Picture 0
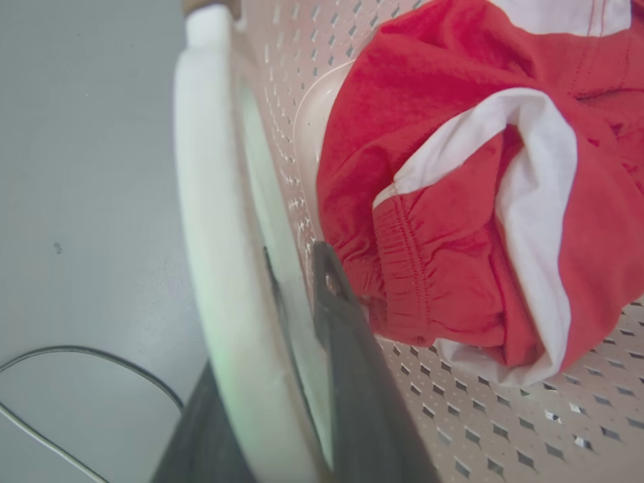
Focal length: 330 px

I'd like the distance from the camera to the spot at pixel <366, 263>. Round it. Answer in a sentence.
The depth is 21 centimetres.
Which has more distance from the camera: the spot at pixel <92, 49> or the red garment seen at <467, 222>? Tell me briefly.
Farther: the spot at pixel <92, 49>
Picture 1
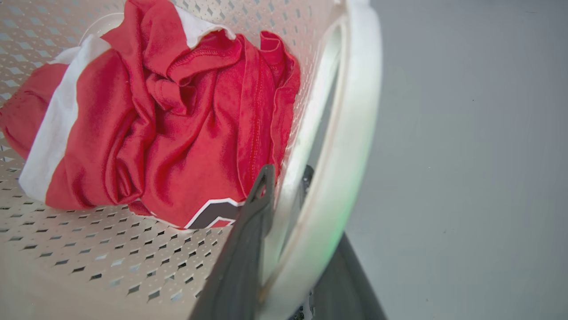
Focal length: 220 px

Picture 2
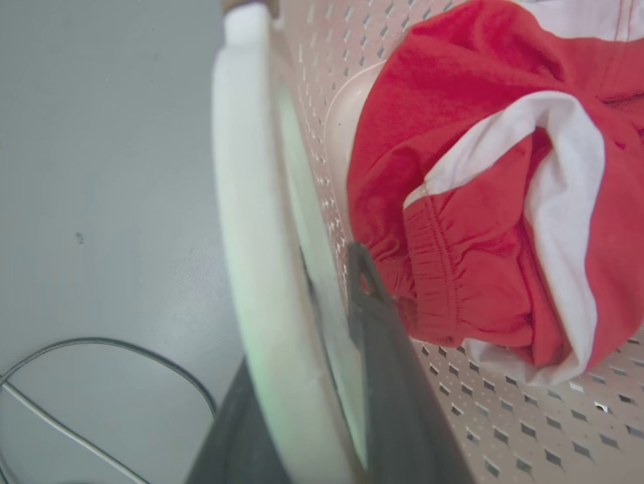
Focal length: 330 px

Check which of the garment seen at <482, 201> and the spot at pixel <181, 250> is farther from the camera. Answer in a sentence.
The spot at pixel <181, 250> is deeper.
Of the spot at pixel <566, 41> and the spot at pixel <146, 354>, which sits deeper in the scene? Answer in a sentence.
The spot at pixel <146, 354> is further.
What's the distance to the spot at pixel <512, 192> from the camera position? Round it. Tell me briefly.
17 centimetres, roughly.
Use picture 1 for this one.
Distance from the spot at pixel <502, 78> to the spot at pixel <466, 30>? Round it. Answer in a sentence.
It's about 12 centimetres.
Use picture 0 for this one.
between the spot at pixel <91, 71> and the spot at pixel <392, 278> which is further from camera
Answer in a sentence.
The spot at pixel <91, 71> is further.
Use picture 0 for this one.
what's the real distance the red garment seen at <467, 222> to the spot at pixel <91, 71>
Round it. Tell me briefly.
Best guess: 45 centimetres.
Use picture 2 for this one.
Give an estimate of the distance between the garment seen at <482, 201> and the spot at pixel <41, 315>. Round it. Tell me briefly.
Roughly 52 centimetres in a straight line.
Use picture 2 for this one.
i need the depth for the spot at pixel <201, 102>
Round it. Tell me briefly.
40 centimetres or so.
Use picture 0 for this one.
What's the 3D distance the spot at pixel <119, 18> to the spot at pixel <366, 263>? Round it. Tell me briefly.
Close to 42 centimetres.
